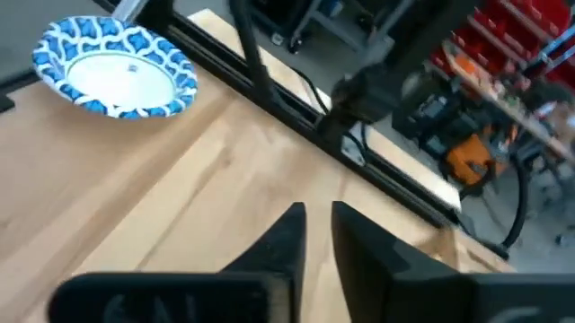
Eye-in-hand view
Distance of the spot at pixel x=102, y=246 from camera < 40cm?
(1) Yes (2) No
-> 1
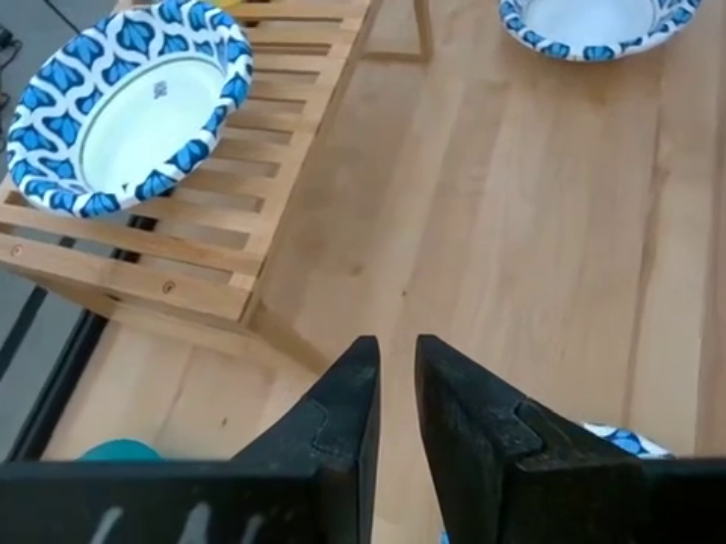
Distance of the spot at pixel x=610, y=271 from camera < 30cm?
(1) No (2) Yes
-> 1
